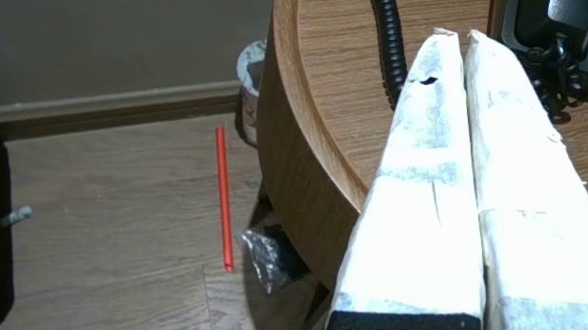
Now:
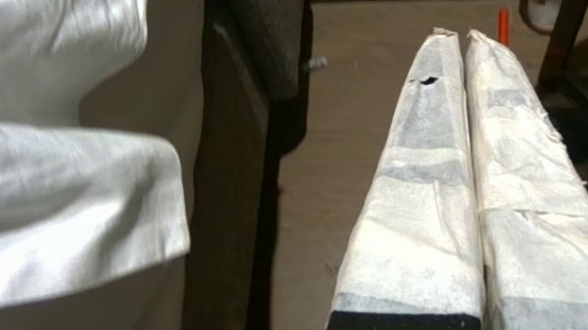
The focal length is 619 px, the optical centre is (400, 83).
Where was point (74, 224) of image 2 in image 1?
out of view
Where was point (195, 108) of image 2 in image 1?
out of view
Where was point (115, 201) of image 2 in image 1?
out of view
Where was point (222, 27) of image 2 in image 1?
out of view
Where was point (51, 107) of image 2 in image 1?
out of view
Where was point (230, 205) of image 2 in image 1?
out of view
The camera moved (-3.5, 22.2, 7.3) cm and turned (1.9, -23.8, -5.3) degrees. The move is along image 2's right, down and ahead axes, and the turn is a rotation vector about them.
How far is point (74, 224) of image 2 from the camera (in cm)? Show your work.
Same point in image 1: out of view, so can't triangulate
Depth ≈ 23.5 cm
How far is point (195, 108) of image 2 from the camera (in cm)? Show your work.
Same point in image 1: out of view, so can't triangulate
Depth ≈ 48.6 cm
